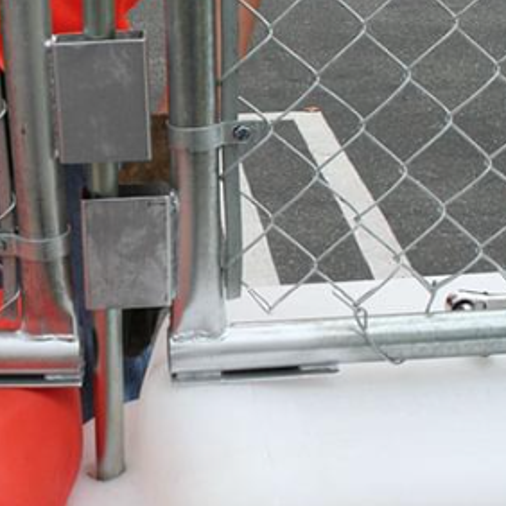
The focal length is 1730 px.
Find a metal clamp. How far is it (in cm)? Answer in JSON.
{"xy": [214, 135], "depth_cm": 156.6}
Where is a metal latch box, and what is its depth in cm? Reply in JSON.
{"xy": [101, 99], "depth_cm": 151.5}
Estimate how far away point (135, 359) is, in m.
1.87
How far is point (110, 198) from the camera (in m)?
1.57
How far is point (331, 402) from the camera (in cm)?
160.4
